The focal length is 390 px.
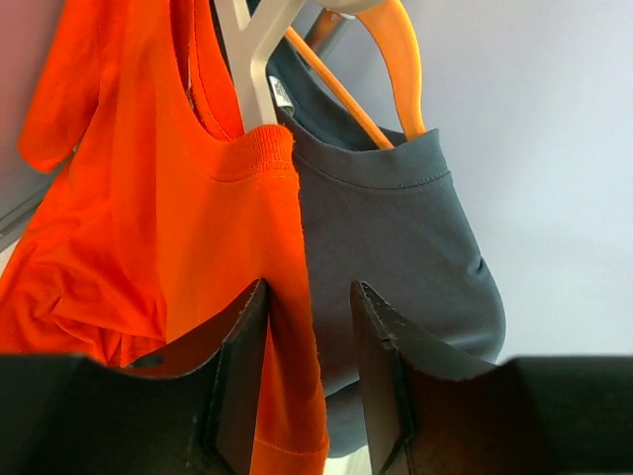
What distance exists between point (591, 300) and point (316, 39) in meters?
0.37

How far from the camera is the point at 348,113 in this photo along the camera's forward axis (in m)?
0.27

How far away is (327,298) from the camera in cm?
33.9

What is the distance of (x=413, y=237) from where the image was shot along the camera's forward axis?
252 mm

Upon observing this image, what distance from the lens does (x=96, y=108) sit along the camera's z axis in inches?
15.08

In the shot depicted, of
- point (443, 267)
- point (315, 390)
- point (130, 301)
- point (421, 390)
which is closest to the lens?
point (421, 390)

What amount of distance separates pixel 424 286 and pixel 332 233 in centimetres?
8.3

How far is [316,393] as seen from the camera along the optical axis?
144mm

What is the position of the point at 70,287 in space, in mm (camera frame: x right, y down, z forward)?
(-278, 52, 429)

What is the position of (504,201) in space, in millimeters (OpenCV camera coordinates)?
(172, -37, 354)

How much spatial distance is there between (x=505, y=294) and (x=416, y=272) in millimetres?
230

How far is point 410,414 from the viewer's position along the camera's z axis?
6.2cm

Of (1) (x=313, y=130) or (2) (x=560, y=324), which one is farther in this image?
(2) (x=560, y=324)

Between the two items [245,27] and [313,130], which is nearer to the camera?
[245,27]

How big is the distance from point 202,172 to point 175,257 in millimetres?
62

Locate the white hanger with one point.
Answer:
[255,59]

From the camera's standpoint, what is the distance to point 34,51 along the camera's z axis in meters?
0.33

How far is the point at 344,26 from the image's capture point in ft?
0.86
